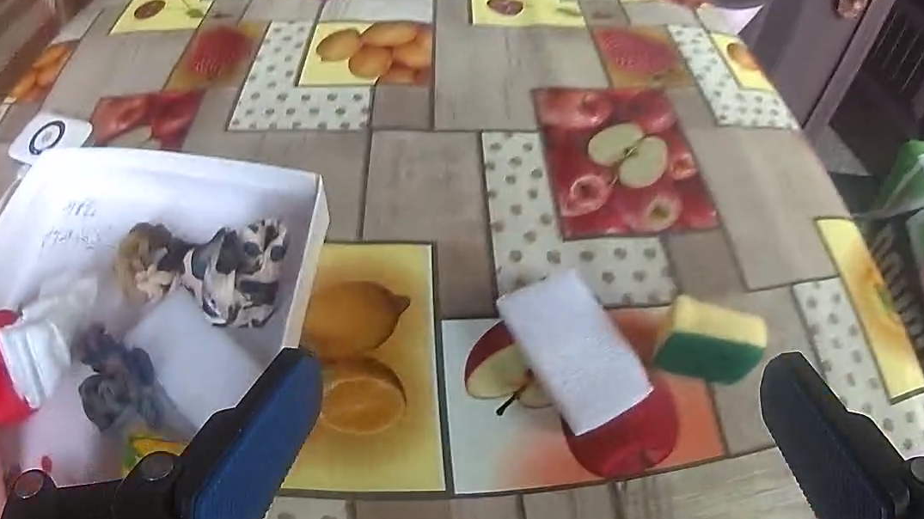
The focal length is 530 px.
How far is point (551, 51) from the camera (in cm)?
48.9
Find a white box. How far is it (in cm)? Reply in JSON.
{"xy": [316, 211], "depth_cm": 28.3}
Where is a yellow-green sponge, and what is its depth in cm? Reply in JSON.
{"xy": [712, 340], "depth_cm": 27.3}
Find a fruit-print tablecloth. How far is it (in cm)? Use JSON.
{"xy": [428, 160], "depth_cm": 37.9}
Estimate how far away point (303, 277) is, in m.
0.264
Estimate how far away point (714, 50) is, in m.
0.517
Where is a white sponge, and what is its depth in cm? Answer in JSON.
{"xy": [574, 351], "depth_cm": 27.6}
